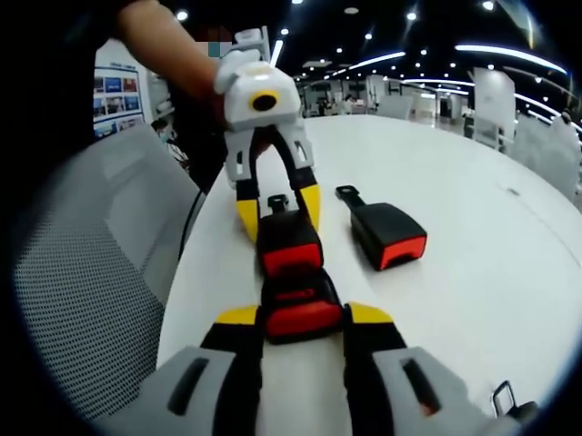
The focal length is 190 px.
Please report the distance between the lens and the spot at (434,302). Use centimeters.
Answer:
roughly 11.1 centimeters
What depth would a depth sensor at the camera report for the spot at (408,76) (centimeters)?
Answer:
roughly 383.7 centimeters
I'd like to know the distance between the spot at (398,239) and the spot at (313,239). Use centimeters.
Answer:
roughly 6.6 centimeters
Please tell me whether the spot at (398,239) or the spot at (293,167) is farther from the camera.
Answer:
the spot at (293,167)
